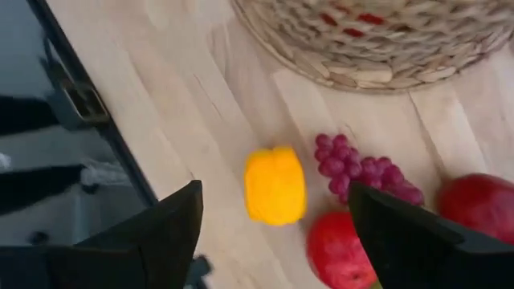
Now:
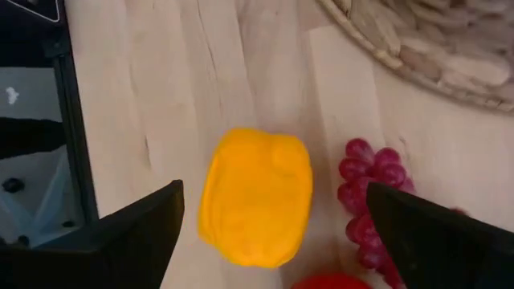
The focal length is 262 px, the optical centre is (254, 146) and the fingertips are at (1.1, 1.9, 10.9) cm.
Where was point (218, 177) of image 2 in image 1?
[252, 183]
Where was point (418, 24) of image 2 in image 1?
[335, 57]
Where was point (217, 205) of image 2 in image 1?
[256, 199]
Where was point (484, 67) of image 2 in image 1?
[377, 73]
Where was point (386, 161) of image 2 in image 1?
[340, 144]
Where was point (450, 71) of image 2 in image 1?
[361, 80]
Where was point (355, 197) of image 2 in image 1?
[328, 169]
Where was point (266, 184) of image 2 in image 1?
[278, 179]
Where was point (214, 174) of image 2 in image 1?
[248, 182]
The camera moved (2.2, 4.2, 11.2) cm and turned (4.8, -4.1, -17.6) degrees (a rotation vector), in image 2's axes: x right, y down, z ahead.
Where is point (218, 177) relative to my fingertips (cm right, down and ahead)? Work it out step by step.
Same point in image 1: (252, 183)
Lens distortion: small
With the camera's turn undone = (252, 183) rotated by (-4.8, 4.1, 17.6) degrees = (256, 206)
Shift in x = 256 - 218 = 38 px
Pixels from centre = 256 - 254 = 2 px
Depth = (focal length * move right - pixels from centre * move ahead) / shift = (262 * 2.2 - 2 * 11.2) / 38 = (576.4 - 22.4) / 38 = 554 / 38 = 14.6 cm
Right of the camera = (x - centre x) * depth / focal length = (218 - 254) * 14.6 / 262 = -2.0 cm
Down from the camera = (y - centre y) * depth / focal length = (177 - 146) * 14.6 / 262 = 1.7 cm
From the fingertips = (right, down, depth) - fingertips = (-2.0, 1.7, 14.6) - (1.1, 1.9, 10.9) = (-3.1, -0.2, 3.7) cm
Between the fingers? no
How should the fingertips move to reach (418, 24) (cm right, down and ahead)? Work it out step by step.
Same point in image 1: (335, 57)
Lens distortion: small
With the camera's turn undone = (335, 57) rotated by (-4.8, 4.1, 17.6) degrees = (374, 110)
Shift in y = 110 - 24 = 86 px
Pixels from centre = 110 - 146 = -36 px
Depth = (focal length * move down - pixels from centre * move ahead) / shift = (262 * 4.2 - (-36) * 11.2) / 86 = (1100.4 - (-403.2)) / 86 = 1503.6 / 86 = 17.5 cm
Right of the camera = (x - centre x) * depth / focal length = (418 - 254) * 17.5 / 262 = 11.0 cm
Down from the camera = (y - centre y) * depth / focal length = (24 - 146) * 17.5 / 262 = -8.1 cm
From the fingertips = (right, down, depth) - fingertips = (11.0, -8.1, 17.5) - (1.1, 1.9, 10.9) = (9.9, -10.0, 6.6) cm
Between the fingers? no
